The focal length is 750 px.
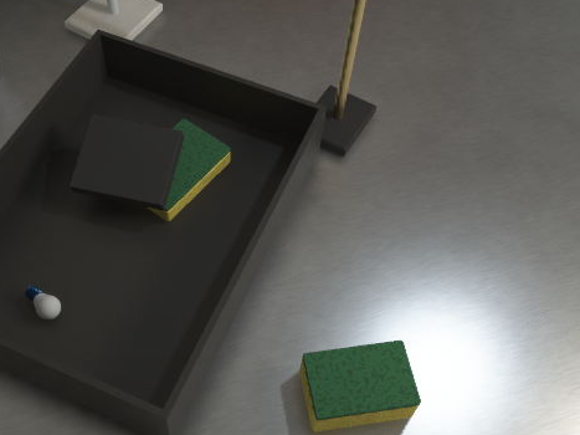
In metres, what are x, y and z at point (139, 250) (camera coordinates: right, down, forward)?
(-0.166, 0.036, 0.817)

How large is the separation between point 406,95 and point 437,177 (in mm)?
134

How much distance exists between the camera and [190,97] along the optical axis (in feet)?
3.040

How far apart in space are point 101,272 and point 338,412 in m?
0.295

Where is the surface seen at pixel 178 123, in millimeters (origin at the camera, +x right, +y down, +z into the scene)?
(-134, -112, 886)

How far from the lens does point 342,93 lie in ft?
2.919

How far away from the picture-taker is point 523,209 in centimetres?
89.1

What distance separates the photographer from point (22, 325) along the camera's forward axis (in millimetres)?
756

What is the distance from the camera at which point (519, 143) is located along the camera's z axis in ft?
3.107

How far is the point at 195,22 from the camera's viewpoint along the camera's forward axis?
1.029 meters

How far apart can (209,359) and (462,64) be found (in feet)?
1.796

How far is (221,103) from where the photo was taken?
2.996 ft

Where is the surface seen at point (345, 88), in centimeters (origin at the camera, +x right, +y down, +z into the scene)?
(6.5, -15.1, 88.3)

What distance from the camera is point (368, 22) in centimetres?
105.2

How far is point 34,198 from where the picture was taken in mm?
844
